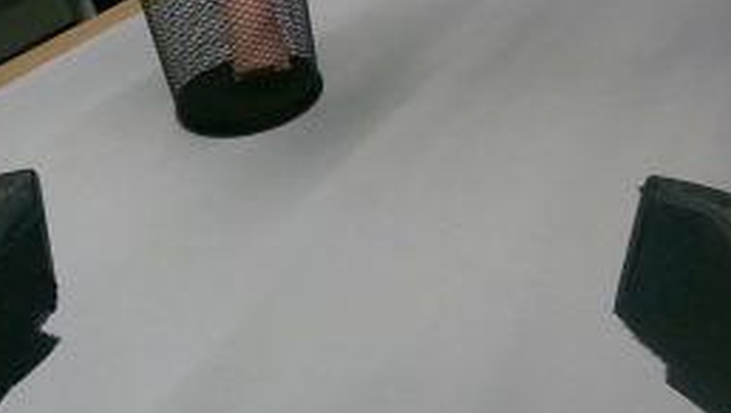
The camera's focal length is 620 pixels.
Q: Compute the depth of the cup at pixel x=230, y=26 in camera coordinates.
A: about 28.4 cm
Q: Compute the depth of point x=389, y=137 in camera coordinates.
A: about 29.7 cm
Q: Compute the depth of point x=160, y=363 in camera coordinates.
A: about 20.2 cm
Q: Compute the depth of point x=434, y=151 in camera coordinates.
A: about 28.3 cm
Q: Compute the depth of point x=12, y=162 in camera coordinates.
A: about 32.4 cm
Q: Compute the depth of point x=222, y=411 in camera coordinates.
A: about 18.4 cm
